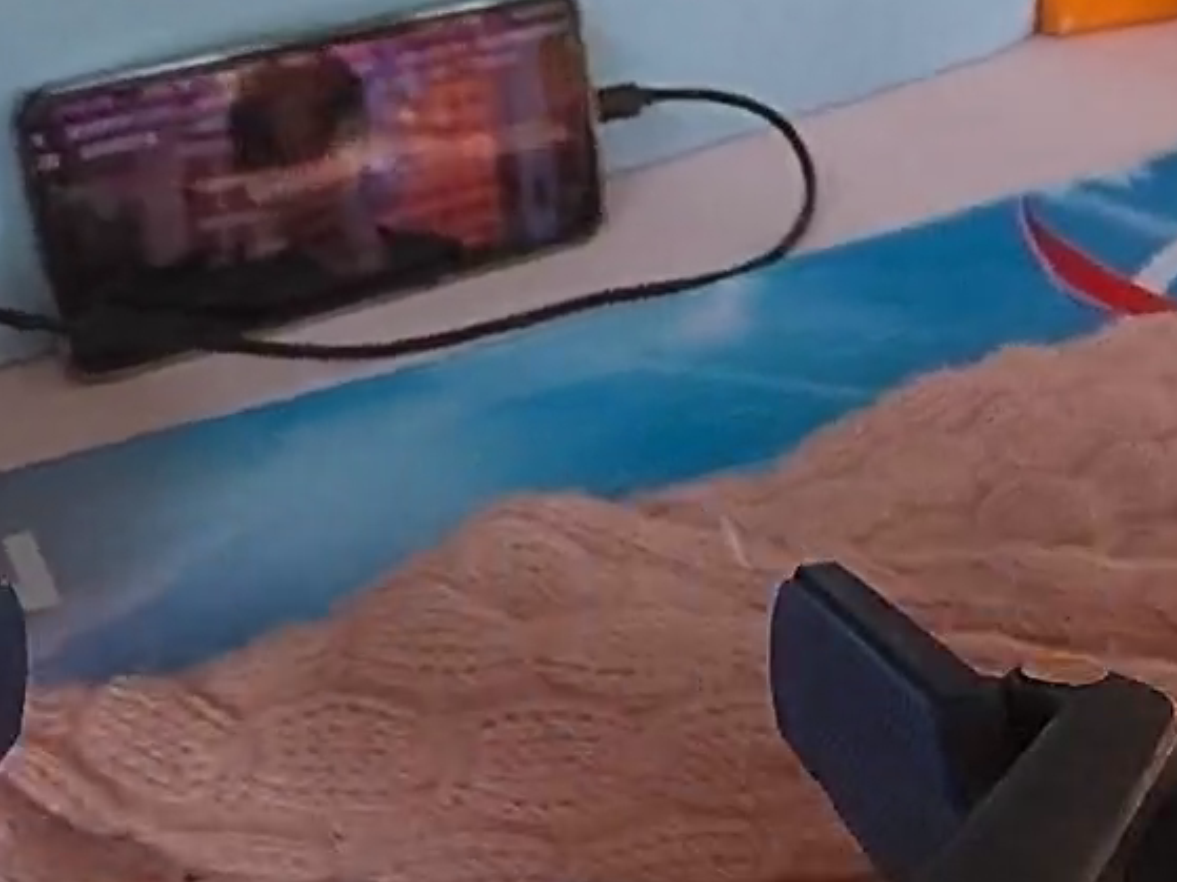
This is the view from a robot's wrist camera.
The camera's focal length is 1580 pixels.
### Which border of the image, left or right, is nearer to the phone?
Left.

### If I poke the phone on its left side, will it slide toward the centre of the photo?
Yes.

